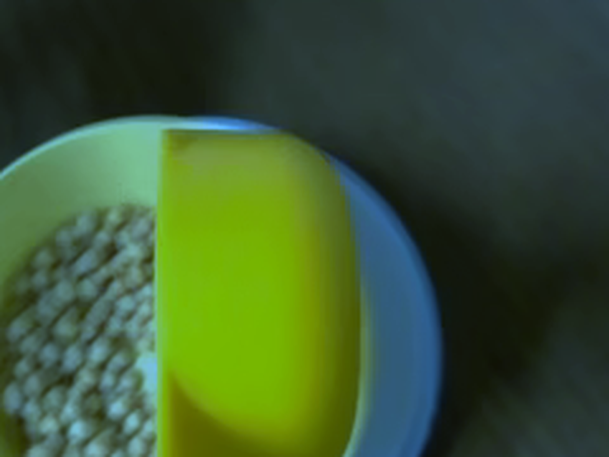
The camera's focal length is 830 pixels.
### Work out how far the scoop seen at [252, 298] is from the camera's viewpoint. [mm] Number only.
120

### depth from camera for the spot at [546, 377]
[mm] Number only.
269

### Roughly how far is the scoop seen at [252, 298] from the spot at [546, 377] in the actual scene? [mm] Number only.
173

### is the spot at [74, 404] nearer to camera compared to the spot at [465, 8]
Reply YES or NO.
YES.

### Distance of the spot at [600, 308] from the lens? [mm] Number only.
275

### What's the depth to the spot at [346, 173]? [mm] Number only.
274

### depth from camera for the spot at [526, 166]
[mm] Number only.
291

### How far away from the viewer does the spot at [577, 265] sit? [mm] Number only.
279

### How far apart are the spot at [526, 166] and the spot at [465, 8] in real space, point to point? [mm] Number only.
62

